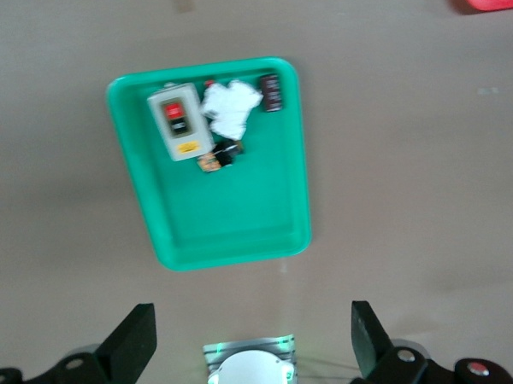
How far to the side of the end effector does the green tray at pixel column 221, row 222 lie in inches? A rough figure will do. 3 to the left
Is the gripper going to be short of the green tray at pixel column 221, row 222 even after moving 6.9 inches in the direction it points? Yes.
